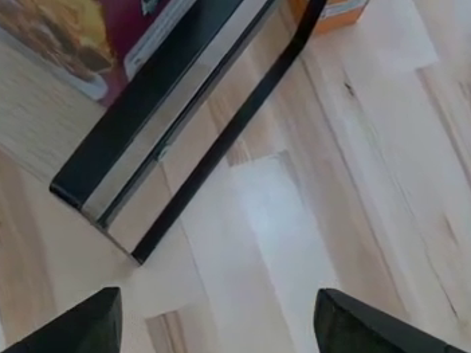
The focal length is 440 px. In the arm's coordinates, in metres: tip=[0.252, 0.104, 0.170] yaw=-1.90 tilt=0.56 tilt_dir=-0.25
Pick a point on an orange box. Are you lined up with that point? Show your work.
Orange box: at (350, 10)
Going straight down, the gripper lands at: (209, 314)
Offset right in the picture ≈ 0.100 m
Offset up in the picture ≈ 0.209 m
Picture right, in the arm's axes = (cos(yaw), sin(yaw)) = (cos(-1.90), sin(-1.90)) = (-0.323, -0.946)
Picture up, in the arm's axes = (-sin(yaw), cos(yaw)) = (0.946, -0.323)
Move = offset right · picture right + offset up · picture up = 0.100 · (-0.323, -0.946) + 0.209 · (0.946, -0.323) = (0.165, -0.162) m
New position = tip + move = (0.252, 0.104) + (0.165, -0.162) = (0.417, -0.058) m
Length of the move = √(0.165² + (-0.162)²) = 0.231 m
Lined up (within 0.02 m)? 0.231 ≥ 0.02, so no
